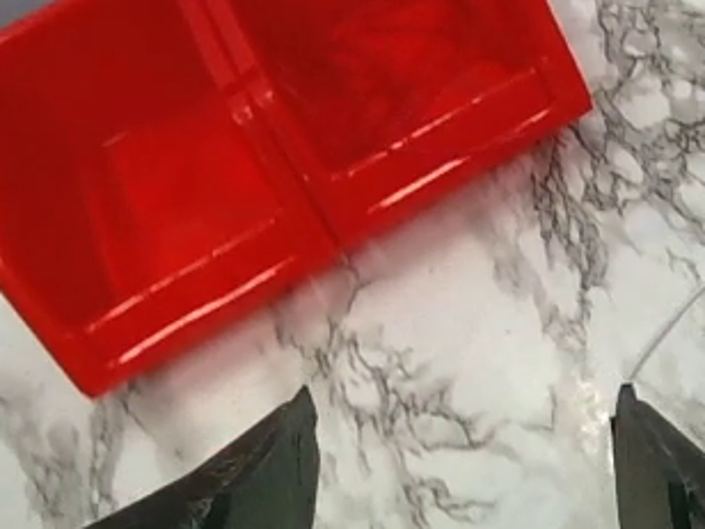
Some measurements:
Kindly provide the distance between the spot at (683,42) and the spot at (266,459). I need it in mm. About 347 mm
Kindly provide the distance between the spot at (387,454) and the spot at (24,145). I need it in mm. About 236 mm
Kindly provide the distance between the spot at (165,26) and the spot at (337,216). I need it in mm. About 161 mm
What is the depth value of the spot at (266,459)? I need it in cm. About 12.1 cm
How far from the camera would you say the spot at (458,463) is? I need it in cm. About 33.3 cm
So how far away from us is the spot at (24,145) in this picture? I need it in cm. About 45.5 cm
